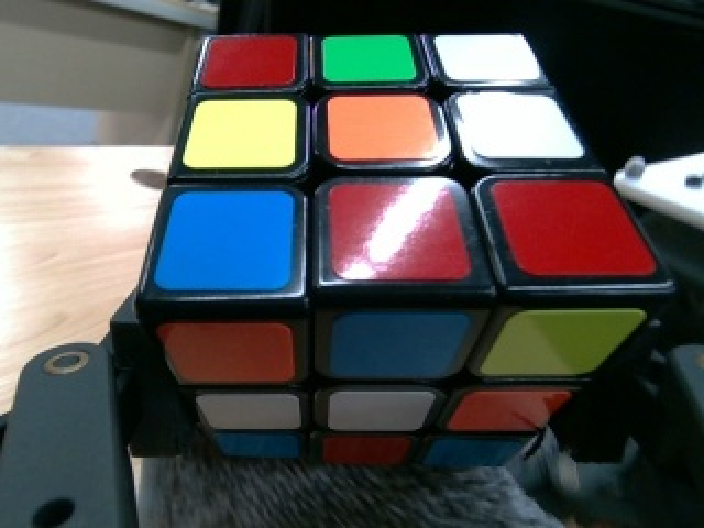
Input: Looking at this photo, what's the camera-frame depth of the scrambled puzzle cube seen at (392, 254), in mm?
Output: 63
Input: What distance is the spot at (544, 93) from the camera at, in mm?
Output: 86
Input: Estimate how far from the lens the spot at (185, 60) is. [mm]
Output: 1779
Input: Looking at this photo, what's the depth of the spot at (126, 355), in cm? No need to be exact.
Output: 7
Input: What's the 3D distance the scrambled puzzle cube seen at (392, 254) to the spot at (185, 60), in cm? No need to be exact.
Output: 200
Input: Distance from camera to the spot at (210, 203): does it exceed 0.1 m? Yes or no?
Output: No.
